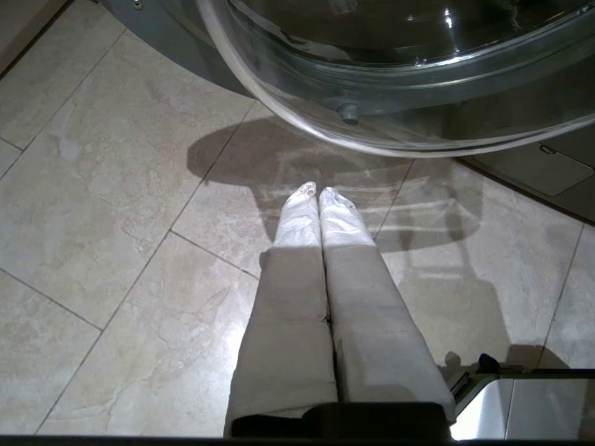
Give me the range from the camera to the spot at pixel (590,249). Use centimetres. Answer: About 77.6 centimetres
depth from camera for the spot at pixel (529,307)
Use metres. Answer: About 0.734 metres
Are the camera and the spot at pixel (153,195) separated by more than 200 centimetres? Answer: No
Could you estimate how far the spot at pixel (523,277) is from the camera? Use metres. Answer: About 0.752 metres
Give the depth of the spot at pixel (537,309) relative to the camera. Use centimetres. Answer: About 73.3 centimetres
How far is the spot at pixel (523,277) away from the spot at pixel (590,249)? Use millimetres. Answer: About 149 millimetres
